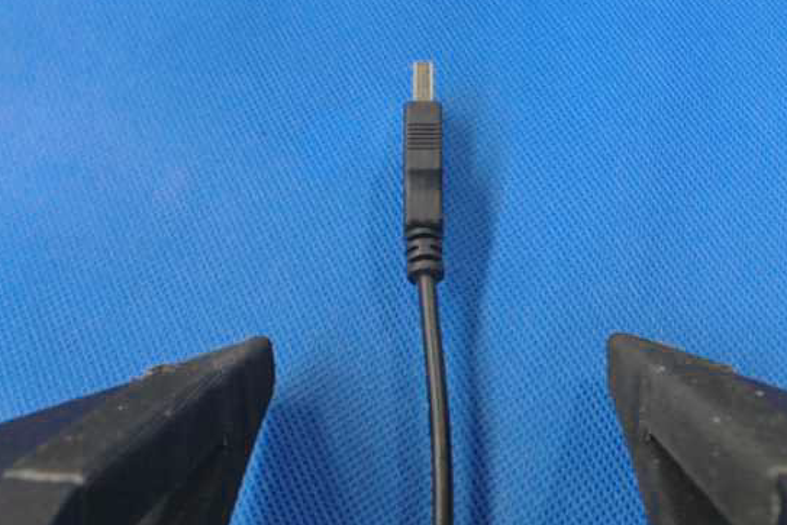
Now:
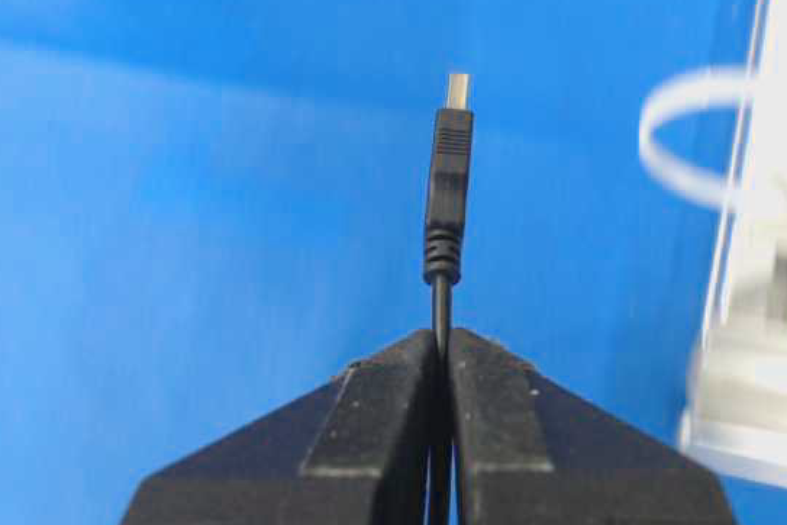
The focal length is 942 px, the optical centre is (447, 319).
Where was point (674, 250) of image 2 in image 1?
out of view
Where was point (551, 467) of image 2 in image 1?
on the gripper
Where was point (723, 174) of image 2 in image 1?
out of view
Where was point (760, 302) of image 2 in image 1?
out of view
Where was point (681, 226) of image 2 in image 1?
out of view
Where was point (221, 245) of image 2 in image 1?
out of view
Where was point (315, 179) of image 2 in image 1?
out of view
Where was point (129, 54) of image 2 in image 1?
out of view
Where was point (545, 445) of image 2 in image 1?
on the gripper
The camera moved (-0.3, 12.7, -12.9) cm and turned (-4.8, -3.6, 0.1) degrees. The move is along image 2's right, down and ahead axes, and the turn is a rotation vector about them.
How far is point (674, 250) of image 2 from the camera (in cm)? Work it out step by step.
Match in image 1: out of view, so can't triangulate
Depth ≈ 25.3 cm
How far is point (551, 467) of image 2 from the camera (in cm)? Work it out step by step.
Match in image 1: it moves with the camera, so can't triangulate
Depth ≈ 8.2 cm
